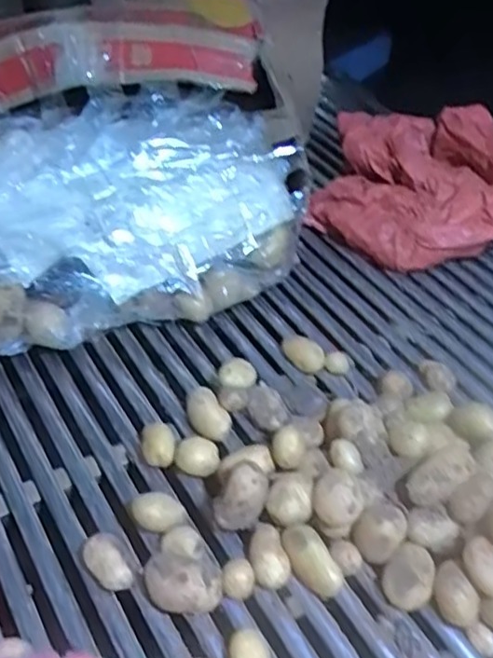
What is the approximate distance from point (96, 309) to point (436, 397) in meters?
0.389

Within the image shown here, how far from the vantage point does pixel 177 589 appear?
19.80 inches

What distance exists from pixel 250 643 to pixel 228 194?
0.493 metres

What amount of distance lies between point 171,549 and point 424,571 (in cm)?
22.4

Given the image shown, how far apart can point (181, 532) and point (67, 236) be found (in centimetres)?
33.7

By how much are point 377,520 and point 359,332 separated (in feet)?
1.073

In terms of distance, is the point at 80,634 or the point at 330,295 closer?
the point at 80,634

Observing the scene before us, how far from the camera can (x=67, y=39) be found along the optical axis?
722 millimetres

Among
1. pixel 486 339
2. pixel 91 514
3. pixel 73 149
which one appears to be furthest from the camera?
pixel 486 339

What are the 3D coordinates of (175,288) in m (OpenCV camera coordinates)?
(-0.081, -0.046, 0.728)

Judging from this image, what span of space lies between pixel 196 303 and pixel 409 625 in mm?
411

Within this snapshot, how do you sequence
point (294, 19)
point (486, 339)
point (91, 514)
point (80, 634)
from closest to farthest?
point (80, 634)
point (91, 514)
point (486, 339)
point (294, 19)

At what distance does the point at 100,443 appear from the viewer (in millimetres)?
660

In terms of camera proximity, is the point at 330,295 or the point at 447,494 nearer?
the point at 447,494

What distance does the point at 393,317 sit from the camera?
2.862ft

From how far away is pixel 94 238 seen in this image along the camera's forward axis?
69.5 cm

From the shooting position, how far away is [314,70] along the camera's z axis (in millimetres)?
1017

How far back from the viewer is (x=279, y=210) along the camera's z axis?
770mm

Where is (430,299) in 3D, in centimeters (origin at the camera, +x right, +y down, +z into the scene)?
(26.4, -4.2, 90.5)

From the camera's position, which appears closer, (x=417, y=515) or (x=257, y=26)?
(x=417, y=515)

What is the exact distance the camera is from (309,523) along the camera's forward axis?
585 millimetres

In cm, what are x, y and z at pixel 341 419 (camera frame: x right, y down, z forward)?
(9.5, 9.1, 61.8)

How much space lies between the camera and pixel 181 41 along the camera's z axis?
72.3cm
